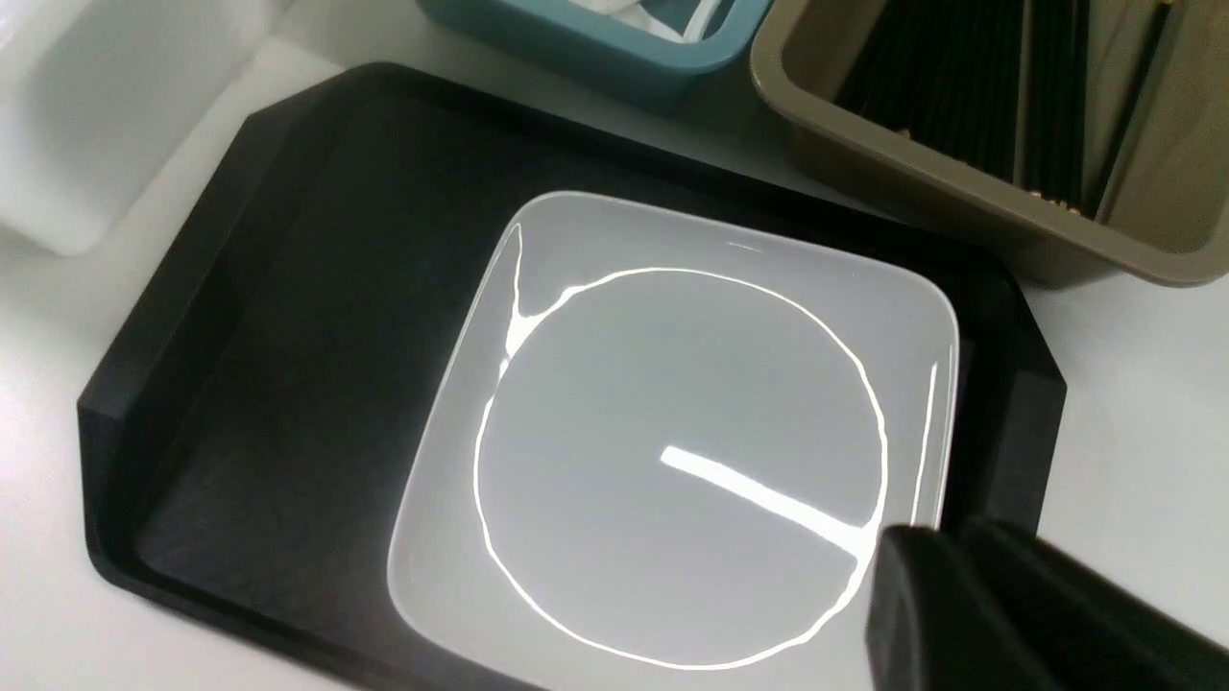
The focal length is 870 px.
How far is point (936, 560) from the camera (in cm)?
9.7
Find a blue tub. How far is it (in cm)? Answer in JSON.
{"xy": [582, 44], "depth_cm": 42.7}
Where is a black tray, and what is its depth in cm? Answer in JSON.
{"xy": [253, 409], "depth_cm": 43.1}
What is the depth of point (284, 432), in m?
0.427
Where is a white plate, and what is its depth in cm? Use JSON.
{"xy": [688, 433], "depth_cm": 42.3}
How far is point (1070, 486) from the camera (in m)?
0.431
